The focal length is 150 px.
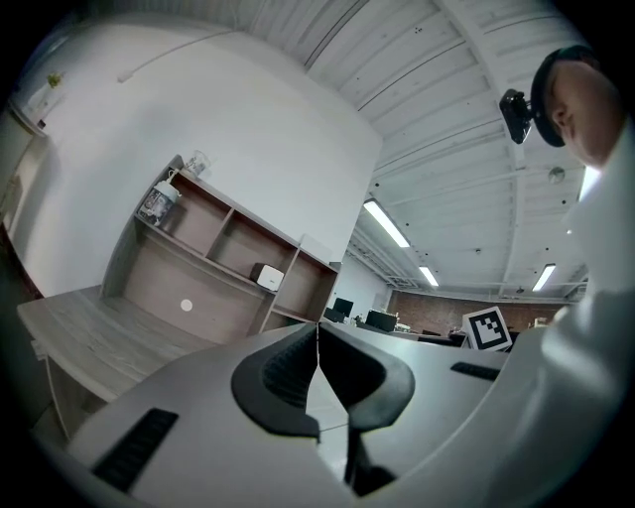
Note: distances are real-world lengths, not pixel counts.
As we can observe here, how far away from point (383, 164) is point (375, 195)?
2.070 ft

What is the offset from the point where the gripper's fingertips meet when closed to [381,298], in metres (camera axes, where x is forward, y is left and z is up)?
(5.061, -2.369, -1.649)

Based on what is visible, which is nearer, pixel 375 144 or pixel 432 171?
pixel 375 144

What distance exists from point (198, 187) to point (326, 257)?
0.694 metres

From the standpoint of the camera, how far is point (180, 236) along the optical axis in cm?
49.3

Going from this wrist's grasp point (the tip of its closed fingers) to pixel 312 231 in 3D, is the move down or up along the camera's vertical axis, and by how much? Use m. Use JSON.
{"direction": "up", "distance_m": 0.170}

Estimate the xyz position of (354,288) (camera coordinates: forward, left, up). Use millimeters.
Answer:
(4558, -1176, -1132)

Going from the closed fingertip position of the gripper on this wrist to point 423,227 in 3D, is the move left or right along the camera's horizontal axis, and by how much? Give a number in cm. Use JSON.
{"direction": "right", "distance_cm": 196.9}

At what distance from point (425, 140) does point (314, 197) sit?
60.84 inches

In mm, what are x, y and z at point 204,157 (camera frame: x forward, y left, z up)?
(470, 463, 393)

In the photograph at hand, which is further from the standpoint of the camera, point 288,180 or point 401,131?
point 401,131

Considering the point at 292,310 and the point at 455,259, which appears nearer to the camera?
the point at 292,310

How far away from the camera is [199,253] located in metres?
0.537

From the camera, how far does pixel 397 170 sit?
1717 mm

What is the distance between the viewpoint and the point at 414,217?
2.343m

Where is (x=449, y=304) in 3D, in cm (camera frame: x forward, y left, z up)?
(373.5, -425.0, -166.5)

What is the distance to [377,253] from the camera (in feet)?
12.442

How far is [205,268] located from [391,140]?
208.8cm

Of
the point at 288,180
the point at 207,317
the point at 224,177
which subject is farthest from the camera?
the point at 288,180

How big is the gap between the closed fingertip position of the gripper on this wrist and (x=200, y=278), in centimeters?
64.7

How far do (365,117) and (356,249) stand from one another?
11.281ft

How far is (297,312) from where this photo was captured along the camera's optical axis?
760 mm

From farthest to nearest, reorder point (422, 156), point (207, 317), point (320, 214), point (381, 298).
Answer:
point (381, 298) → point (422, 156) → point (320, 214) → point (207, 317)

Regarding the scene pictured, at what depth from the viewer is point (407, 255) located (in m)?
3.221

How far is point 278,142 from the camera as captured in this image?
2.424 ft

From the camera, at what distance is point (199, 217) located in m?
0.538

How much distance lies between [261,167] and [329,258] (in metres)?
0.624
